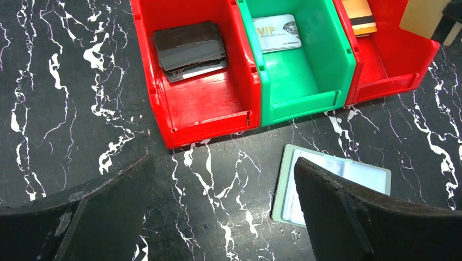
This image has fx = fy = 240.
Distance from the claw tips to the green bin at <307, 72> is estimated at 10.3 in.
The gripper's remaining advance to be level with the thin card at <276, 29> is 10.5 in.
